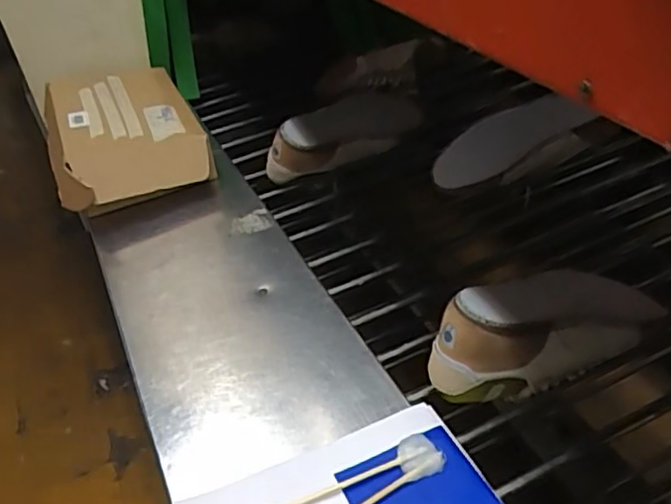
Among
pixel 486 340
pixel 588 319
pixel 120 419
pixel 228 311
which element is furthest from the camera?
pixel 120 419

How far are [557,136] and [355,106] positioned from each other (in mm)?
323

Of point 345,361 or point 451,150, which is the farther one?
point 451,150

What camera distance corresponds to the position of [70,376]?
1.698 metres

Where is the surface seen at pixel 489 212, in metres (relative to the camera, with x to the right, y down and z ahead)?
(0.247, -0.063, 1.010)

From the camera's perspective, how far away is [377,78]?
1205 mm

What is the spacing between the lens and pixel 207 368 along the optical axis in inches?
25.91

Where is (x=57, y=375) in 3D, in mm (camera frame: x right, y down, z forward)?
(-785, 347, 1727)

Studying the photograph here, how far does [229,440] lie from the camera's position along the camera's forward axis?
589mm

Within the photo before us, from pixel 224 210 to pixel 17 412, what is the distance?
111.1cm

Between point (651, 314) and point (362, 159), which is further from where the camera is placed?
point (362, 159)

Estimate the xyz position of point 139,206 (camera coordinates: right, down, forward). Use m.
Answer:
(-0.291, -0.067, 0.911)

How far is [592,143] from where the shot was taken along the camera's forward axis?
3.138 ft

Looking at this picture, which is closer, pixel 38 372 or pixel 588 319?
pixel 588 319

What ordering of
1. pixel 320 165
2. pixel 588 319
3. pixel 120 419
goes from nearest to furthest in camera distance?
pixel 588 319, pixel 320 165, pixel 120 419

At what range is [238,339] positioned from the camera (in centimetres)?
68.7

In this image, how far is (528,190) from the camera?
3.230 feet

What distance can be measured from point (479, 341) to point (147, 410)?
0.330 m

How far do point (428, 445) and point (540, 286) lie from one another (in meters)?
0.208

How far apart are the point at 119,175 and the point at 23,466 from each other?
38.93 inches

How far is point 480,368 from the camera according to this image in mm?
568

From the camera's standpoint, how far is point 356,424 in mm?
588

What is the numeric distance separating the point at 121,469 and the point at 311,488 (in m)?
1.099
